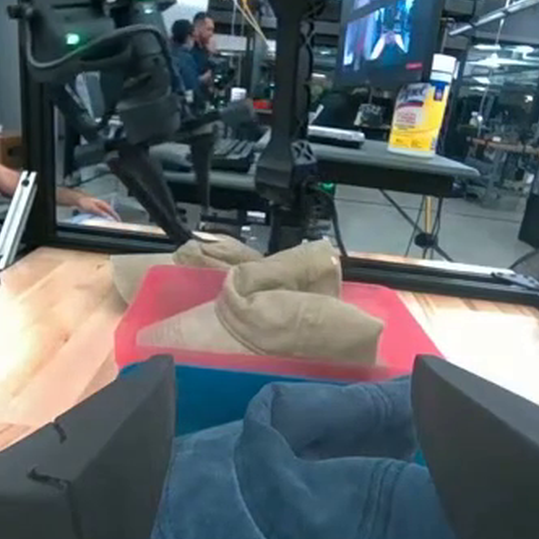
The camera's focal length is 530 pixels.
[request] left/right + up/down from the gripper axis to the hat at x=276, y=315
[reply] Right 0.9 centimetres / down 10.3 centimetres.
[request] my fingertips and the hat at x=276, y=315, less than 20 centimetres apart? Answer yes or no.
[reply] No.
